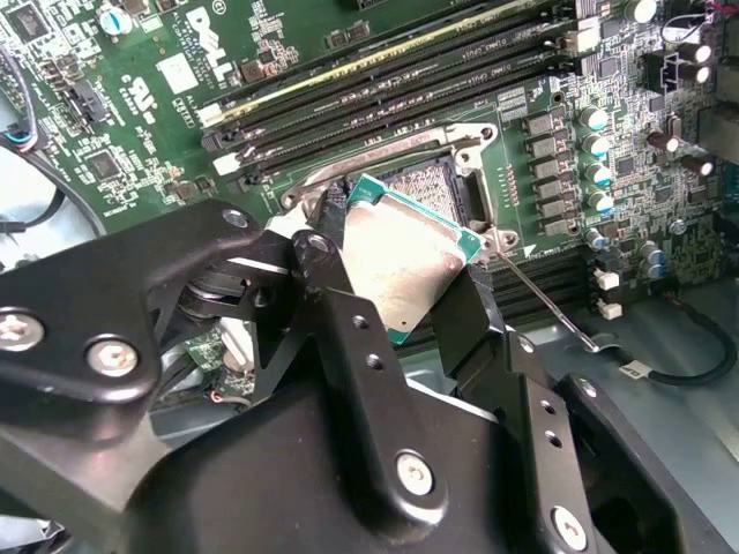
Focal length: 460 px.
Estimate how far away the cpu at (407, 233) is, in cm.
14.8
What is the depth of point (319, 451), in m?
0.07
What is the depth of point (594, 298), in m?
0.24
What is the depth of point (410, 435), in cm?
6.9
